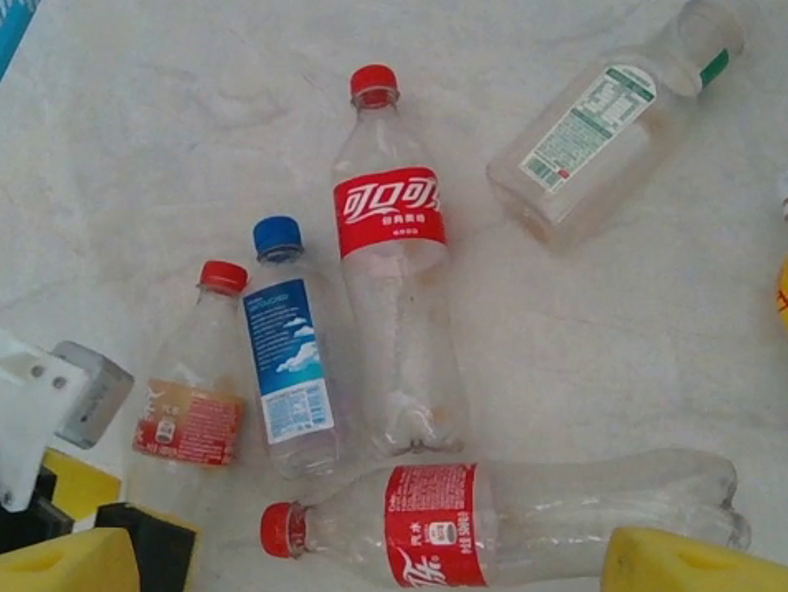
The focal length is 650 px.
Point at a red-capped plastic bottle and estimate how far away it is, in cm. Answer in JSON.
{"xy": [387, 195], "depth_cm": 37.1}
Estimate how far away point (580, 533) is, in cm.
30.7
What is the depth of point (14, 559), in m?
0.080
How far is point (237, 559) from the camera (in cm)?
41.3
